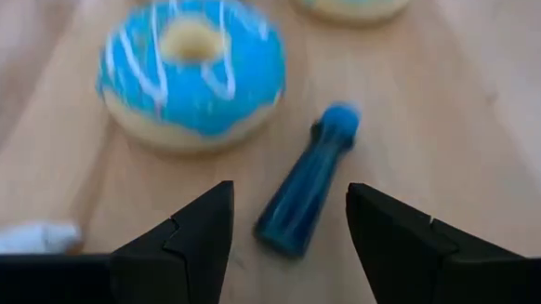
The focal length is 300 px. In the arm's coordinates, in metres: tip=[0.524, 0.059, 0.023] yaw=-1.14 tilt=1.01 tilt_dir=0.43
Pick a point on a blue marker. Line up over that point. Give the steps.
Blue marker: at (310, 183)
Where the gripper would land: (289, 191)
Offset right in the picture ≈ 0.008 m
Offset up in the picture ≈ 0.003 m
Picture right, in the arm's axes = (cos(yaw), sin(yaw)) = (cos(-1.14), sin(-1.14)) = (0.418, -0.909)
Picture up, in the arm's axes = (-sin(yaw), cos(yaw)) = (0.909, 0.418)
Move = offset right * picture right + offset up * picture up = 0.008 * (0.418, -0.909) + 0.003 * (0.909, 0.418) = (0.006, -0.006) m
Target = tip + move = (0.524, 0.059) + (0.006, -0.006) = (0.530, 0.053) m
Length of the move = sqrt(0.006^2 + (-0.006)^2) = 0.008 m
Lined up already (within 0.02 m)? 0.008 < 0.02, so yes
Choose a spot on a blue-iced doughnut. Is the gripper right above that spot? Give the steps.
Blue-iced doughnut: at (191, 69)
Where the gripper would land: (289, 191)
Offset right in the picture ≈ -0.039 m
Offset up in the picture ≈ 0.043 m
Picture right, in the arm's axes = (cos(yaw), sin(yaw)) = (cos(-1.14), sin(-1.14)) = (0.418, -0.909)
Picture up, in the arm's axes = (-sin(yaw), cos(yaw)) = (0.909, 0.418)
Move = offset right * picture right + offset up * picture up = -0.039 * (0.418, -0.909) + 0.043 * (0.909, 0.418) = (0.023, 0.053) m
Target = tip + move = (0.524, 0.059) + (0.023, 0.053) = (0.547, 0.112) m
Length of the move = sqrt(0.023^2 + 0.053^2) = 0.058 m
Lined up (within 0.02 m)? 0.058 >= 0.02, so no
